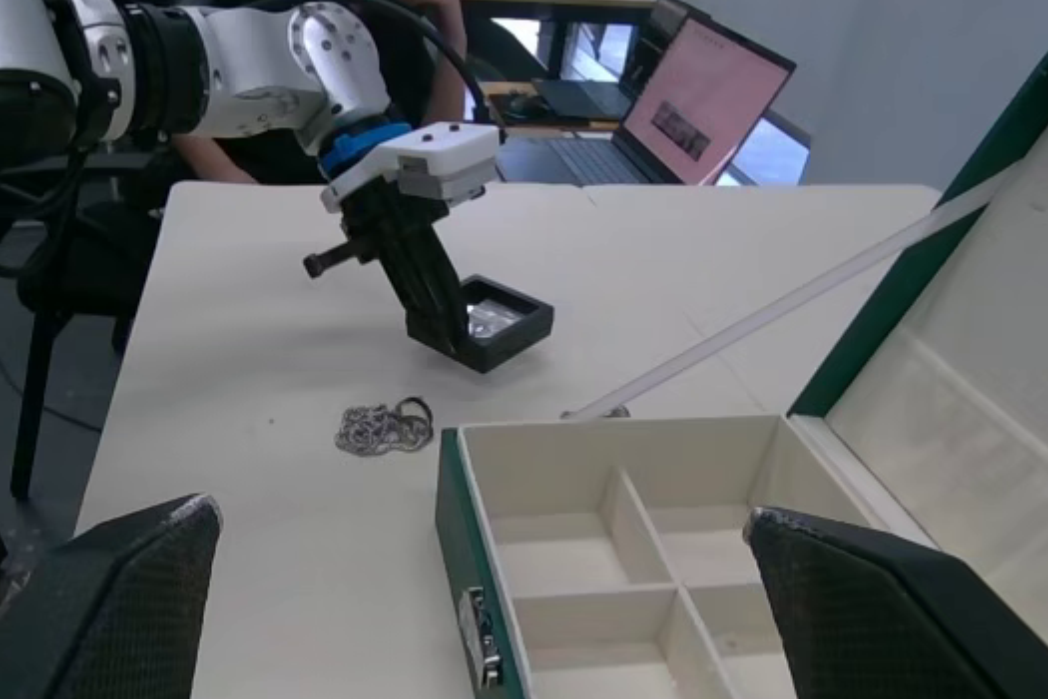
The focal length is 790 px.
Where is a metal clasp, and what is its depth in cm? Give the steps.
Position in the image: (474, 616)
Edges: (465, 589), (492, 686)
Span in pixels = √((492 − 465)² + (686 − 589)²) = 101 px
Real span ≈ 3.5 cm
Depth = focal length × real span ÷ span in pixels = 790 × 3.5 ÷ 101 = 27.4 cm
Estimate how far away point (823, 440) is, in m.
0.358
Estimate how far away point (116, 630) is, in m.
0.068
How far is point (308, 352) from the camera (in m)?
0.492
